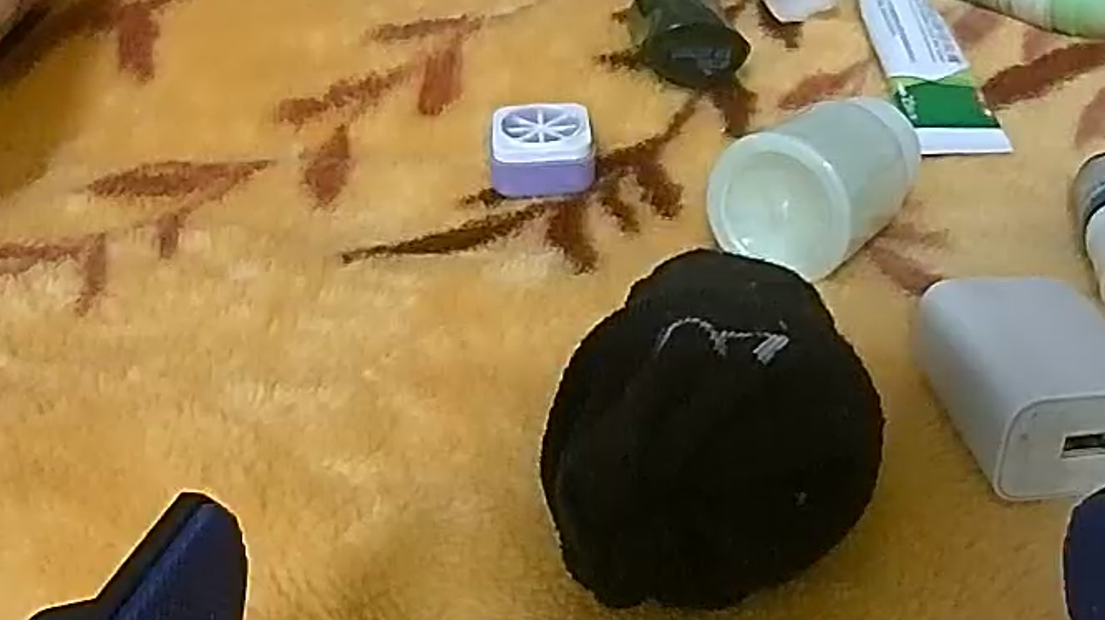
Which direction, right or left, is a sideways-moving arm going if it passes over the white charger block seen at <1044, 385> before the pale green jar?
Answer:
Left
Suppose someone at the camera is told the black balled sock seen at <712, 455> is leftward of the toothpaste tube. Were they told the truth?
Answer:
Yes
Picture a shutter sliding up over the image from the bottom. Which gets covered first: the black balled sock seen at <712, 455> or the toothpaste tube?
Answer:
The black balled sock
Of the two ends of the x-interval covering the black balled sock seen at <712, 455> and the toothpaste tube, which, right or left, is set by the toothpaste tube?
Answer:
Right
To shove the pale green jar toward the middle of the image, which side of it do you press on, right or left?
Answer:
Right
